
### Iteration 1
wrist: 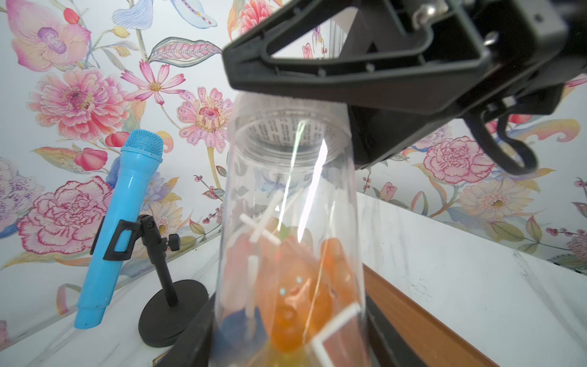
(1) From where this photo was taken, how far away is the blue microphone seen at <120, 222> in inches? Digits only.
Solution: 10.2
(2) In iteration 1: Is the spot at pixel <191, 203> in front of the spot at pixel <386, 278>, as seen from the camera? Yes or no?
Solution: no
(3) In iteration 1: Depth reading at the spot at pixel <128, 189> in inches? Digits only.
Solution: 10.6

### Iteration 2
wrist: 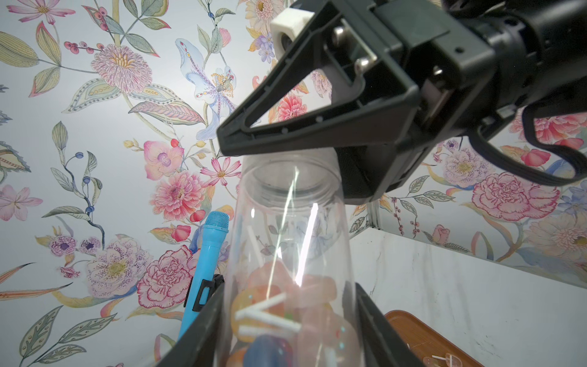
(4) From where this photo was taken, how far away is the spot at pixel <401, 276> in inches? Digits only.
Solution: 22.2
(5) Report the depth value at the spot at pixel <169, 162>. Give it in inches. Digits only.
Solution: 19.9
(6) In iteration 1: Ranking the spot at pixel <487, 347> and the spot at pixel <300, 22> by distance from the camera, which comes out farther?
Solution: spot at pixel <487, 347>
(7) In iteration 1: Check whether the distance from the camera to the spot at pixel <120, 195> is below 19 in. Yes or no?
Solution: yes
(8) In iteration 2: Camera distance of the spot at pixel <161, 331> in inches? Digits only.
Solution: 19.8
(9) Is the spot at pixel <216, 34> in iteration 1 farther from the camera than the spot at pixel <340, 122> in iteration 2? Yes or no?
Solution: yes
